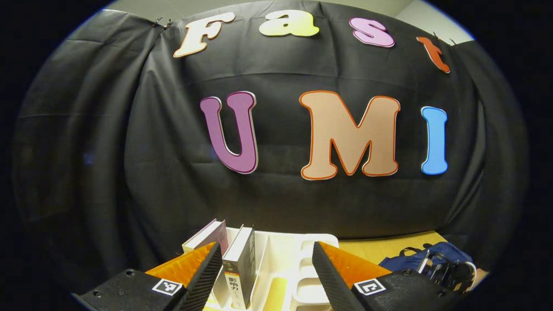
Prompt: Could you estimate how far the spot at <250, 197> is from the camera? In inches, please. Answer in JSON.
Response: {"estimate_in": 24.2}

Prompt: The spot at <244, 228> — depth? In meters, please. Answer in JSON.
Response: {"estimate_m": 0.350}

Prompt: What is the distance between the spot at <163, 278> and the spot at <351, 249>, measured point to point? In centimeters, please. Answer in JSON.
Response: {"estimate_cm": 67.2}

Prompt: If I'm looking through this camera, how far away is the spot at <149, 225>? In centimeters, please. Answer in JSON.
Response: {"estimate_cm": 57.0}

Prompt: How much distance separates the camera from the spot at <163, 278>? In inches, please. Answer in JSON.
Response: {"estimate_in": 2.4}

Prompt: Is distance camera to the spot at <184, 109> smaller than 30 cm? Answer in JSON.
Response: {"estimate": false}

